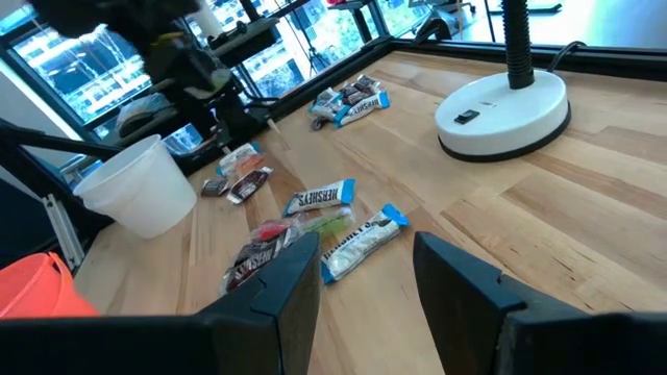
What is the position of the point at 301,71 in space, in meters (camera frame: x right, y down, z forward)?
(-0.382, -1.214, 3.485)

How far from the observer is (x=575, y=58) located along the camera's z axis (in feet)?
1.20

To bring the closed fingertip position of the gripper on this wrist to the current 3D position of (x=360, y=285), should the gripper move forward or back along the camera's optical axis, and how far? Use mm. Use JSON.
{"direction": "forward", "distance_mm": 166}

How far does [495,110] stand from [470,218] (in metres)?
0.12

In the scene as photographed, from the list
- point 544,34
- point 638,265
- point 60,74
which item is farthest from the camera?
point 60,74

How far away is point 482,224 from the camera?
0.27 meters

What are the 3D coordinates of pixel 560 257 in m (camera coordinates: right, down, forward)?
(0.146, 0.046, 0.220)

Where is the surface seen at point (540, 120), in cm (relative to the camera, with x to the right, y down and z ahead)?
(17.8, -6.0, 29.5)

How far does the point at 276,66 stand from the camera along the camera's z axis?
3.42 metres

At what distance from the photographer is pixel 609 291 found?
0.633ft

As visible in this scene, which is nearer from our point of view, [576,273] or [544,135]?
[576,273]

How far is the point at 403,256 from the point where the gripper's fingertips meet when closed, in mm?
180

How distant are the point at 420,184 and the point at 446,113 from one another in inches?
3.49

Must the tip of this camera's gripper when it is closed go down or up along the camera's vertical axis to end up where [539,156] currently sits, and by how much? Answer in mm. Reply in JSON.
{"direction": "up", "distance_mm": 47}

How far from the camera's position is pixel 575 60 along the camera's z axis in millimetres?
367

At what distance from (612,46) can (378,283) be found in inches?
13.56

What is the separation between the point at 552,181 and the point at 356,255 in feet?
0.56

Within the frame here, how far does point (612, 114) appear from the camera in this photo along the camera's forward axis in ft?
0.98

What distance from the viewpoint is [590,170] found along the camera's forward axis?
0.866 ft

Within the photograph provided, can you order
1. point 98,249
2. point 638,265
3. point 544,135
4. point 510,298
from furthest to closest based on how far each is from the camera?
point 98,249, point 544,135, point 638,265, point 510,298

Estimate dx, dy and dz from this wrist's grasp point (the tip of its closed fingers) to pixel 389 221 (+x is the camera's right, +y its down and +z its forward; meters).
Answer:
(0.035, 0.011, 0.194)

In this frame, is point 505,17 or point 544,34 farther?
point 544,34

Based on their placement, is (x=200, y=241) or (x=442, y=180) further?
(x=200, y=241)

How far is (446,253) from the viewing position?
0.09 metres

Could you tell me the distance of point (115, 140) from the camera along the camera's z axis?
44.24 inches

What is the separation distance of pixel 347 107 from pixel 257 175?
0.613 ft

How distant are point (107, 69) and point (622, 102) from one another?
391.5 cm
